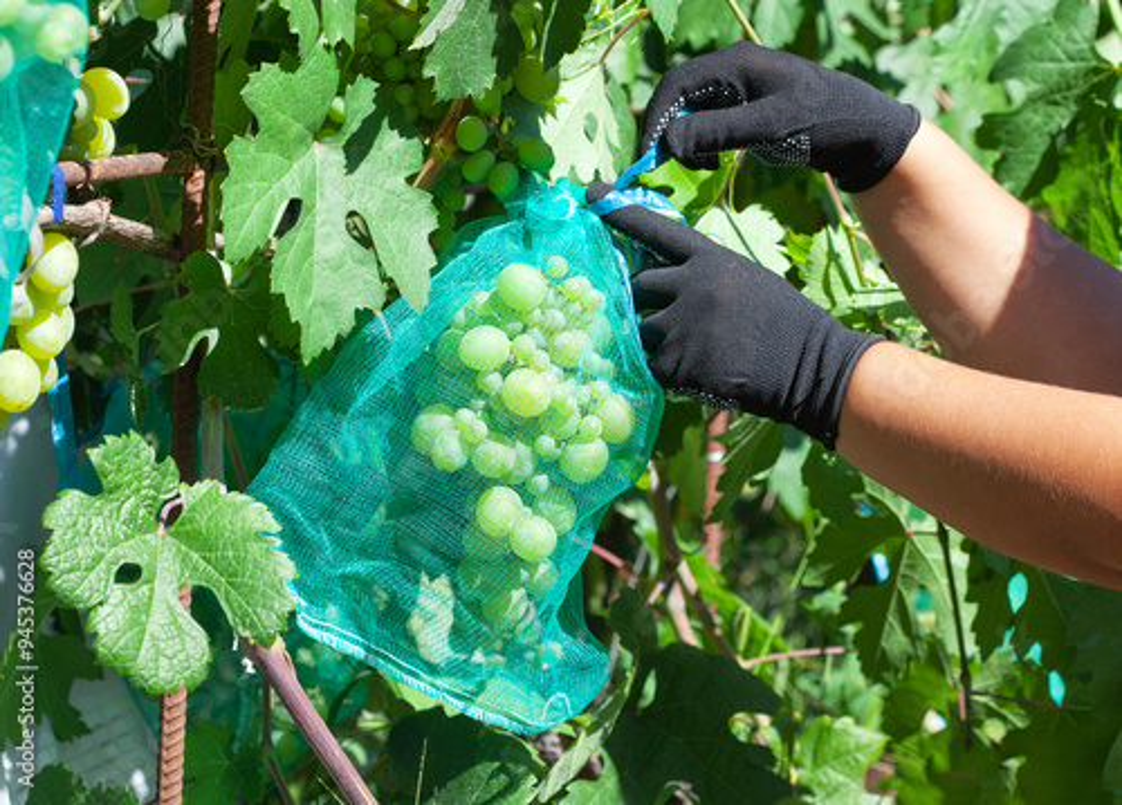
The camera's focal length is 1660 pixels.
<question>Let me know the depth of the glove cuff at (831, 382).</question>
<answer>around 93.7 cm</answer>
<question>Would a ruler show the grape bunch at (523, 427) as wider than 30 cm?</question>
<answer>no</answer>
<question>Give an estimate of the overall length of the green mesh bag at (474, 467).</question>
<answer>around 29.8 cm</answer>
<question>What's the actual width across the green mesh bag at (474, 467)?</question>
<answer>around 18.4 cm</answer>
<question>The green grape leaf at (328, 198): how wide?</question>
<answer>around 10.7 cm</answer>
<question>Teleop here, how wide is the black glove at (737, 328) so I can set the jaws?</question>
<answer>around 8.5 cm</answer>
